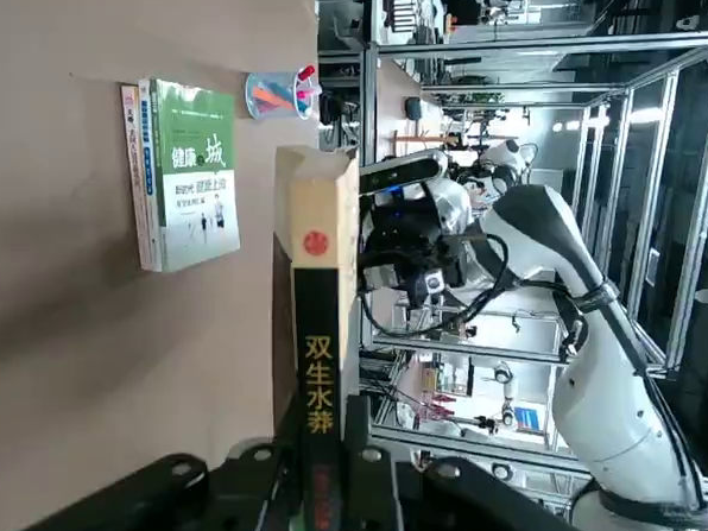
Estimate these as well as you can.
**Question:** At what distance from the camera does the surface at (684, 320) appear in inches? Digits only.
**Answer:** 65.7

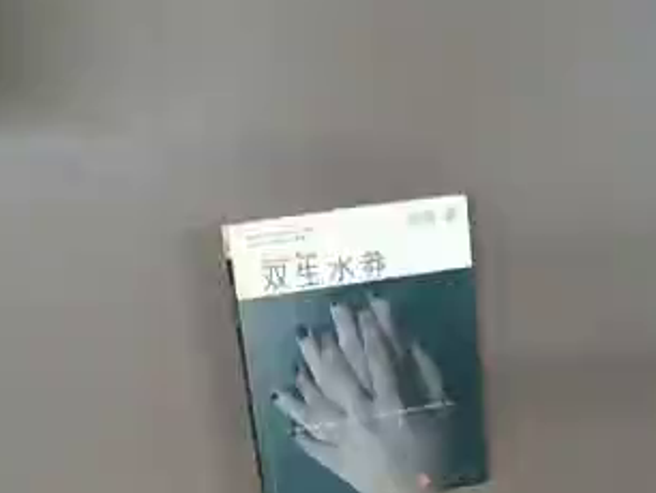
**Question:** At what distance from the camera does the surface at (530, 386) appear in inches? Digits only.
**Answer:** 23.7

